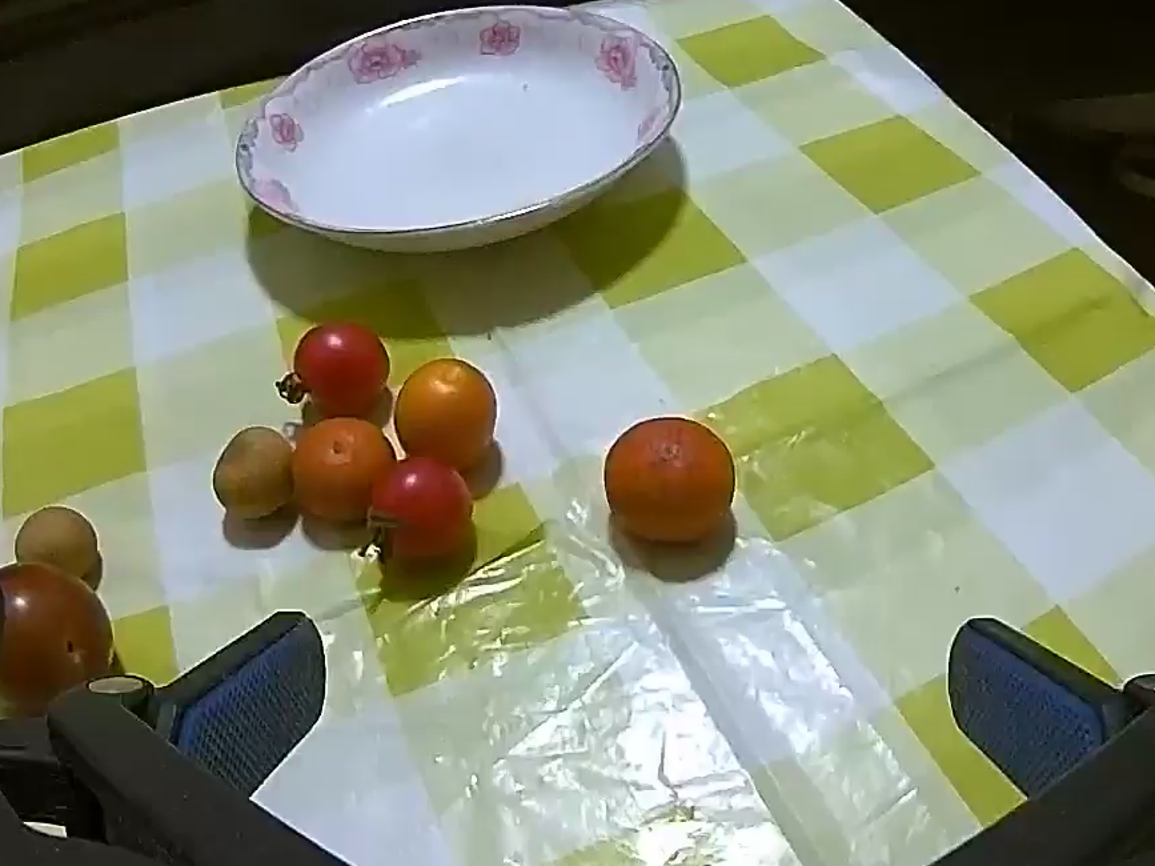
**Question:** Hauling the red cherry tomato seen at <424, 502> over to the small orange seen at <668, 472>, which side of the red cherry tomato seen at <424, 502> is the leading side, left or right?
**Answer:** right

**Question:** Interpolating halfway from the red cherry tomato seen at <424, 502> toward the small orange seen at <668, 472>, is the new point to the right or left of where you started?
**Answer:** right

